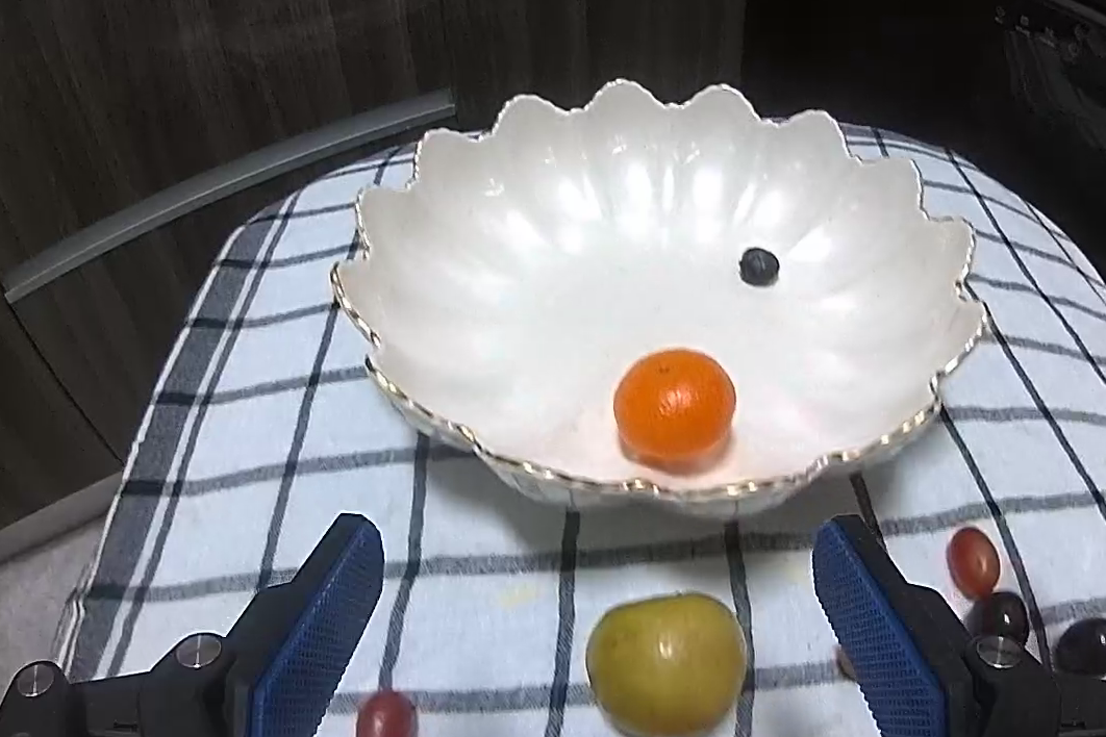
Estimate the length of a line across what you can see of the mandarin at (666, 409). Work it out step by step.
Actual size ~ 4.5 cm
Opposite edges: (612, 401), (732, 419)
Apparent size = sqrt((732 - 612)**2 + (419 - 401)**2) = 121 px
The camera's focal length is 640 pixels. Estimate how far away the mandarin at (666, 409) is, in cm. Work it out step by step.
Depth = focal length * actual size / apparent size = 640 * 4.5 / 121 = 23.8 cm
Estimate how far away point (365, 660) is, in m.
0.198
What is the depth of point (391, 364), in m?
0.227
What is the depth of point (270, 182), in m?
0.627
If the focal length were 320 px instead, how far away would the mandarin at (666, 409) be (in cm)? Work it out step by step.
Depth = focal length * actual size / apparent size = 320 * 4.5 / 121 = 11.9 cm
